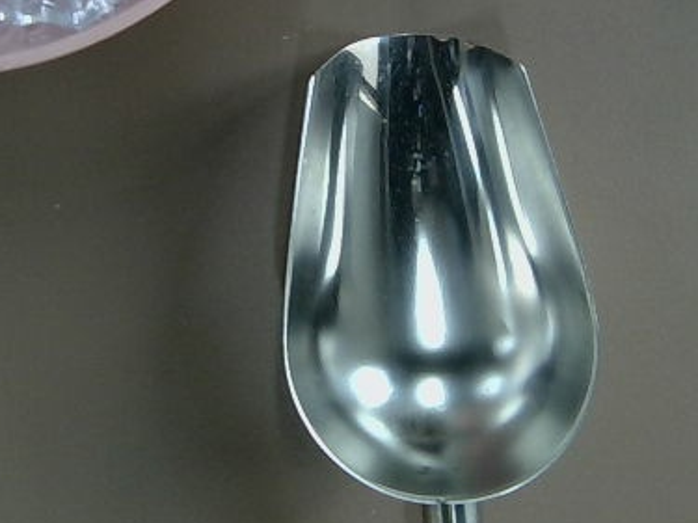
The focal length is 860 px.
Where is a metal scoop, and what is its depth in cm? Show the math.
Position in the image: (440, 313)
Opposite edges: (285, 314), (592, 314)
Apparent size = 592 - 285 = 307 px
Actual size ~ 9.7 cm
Depth = focal length * actual size / apparent size = 860 * 9.7 / 307 = 27.2 cm
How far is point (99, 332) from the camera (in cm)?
30.9
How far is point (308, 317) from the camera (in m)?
0.27
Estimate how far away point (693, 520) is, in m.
0.32
